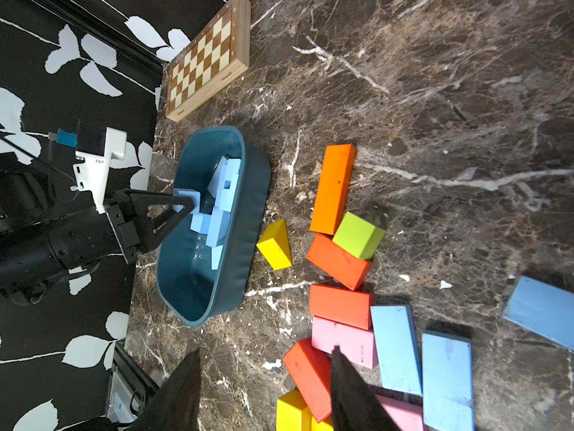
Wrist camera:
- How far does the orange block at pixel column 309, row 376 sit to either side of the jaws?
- 43 millimeters right
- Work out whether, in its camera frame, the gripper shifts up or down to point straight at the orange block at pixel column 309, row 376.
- down
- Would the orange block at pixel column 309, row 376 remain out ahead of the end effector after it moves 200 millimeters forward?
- no
